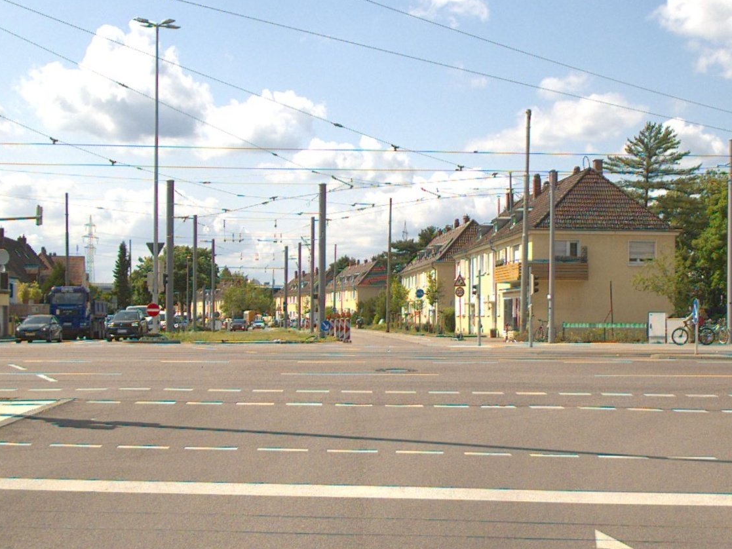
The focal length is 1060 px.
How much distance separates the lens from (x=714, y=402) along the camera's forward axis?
16.0 metres

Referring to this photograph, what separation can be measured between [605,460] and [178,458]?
421 centimetres

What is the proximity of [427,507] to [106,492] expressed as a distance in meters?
2.55

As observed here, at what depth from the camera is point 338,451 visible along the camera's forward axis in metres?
10.8

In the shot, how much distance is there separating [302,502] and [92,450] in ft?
10.6

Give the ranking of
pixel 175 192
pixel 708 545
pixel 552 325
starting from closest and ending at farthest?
pixel 708 545, pixel 552 325, pixel 175 192

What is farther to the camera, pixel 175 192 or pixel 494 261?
pixel 494 261

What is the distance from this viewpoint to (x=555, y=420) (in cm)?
1362

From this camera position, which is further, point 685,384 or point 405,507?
point 685,384

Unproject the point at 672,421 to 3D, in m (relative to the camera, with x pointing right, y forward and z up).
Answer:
(4.00, 13.61, -1.83)

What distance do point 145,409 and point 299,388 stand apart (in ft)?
11.0

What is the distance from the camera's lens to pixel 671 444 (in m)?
11.7

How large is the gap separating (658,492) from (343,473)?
278cm

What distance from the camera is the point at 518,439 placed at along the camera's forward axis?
1182 centimetres

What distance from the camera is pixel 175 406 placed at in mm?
14638

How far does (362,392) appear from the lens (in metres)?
16.8

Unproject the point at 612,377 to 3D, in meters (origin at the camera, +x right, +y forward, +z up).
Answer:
(4.61, 19.59, -1.83)

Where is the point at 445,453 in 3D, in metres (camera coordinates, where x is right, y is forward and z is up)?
(0.82, 10.84, -1.75)

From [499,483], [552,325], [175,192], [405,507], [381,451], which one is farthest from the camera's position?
[175,192]

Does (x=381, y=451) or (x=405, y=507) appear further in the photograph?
(x=381, y=451)

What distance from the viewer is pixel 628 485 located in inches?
363

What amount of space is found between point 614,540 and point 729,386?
38.8ft

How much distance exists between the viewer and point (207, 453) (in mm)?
10545
